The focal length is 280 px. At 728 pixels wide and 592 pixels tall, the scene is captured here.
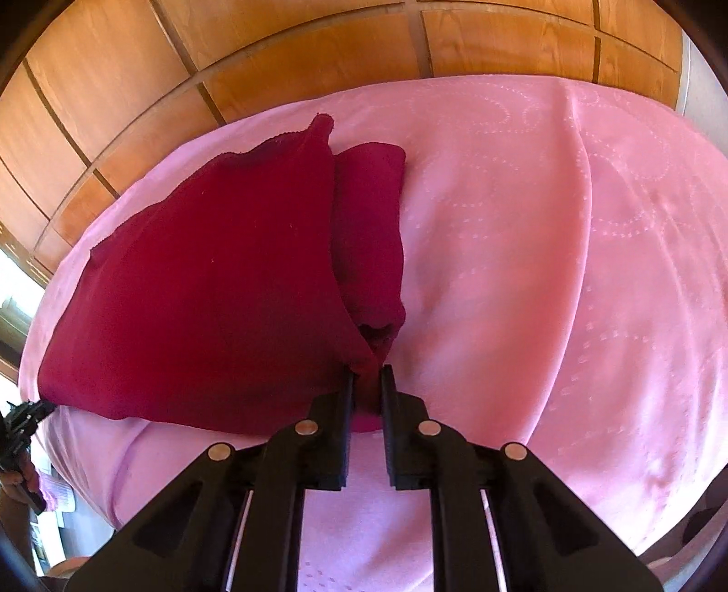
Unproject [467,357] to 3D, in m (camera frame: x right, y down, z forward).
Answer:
(0.048, 0.028, 0.122)

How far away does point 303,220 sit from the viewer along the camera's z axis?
141 mm

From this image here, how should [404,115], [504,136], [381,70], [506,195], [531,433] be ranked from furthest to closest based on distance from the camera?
[381,70] > [404,115] > [504,136] > [506,195] > [531,433]

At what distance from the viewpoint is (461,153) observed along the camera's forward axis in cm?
19.4

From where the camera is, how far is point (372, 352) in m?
0.11

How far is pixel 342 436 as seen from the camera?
0.242ft

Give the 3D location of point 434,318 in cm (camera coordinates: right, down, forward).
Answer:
(3.5, 1.1, 13.8)

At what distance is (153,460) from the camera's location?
0.12 metres

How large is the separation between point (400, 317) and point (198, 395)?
112mm

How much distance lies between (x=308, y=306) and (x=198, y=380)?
75 mm

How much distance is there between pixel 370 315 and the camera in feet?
0.40

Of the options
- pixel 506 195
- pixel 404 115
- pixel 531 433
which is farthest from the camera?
pixel 404 115

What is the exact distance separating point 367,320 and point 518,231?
0.11 meters

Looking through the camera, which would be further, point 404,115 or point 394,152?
point 404,115

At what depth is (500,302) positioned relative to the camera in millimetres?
130

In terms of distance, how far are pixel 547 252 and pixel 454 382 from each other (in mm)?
91

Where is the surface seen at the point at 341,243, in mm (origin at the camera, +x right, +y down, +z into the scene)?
(-11, -26, 139)

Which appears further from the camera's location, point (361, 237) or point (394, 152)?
point (394, 152)

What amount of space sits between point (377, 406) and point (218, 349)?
3.30 inches

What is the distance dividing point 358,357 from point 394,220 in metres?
0.08

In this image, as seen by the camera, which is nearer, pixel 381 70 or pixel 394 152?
pixel 394 152

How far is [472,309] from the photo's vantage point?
5.25 inches

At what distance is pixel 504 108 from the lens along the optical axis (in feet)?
0.73
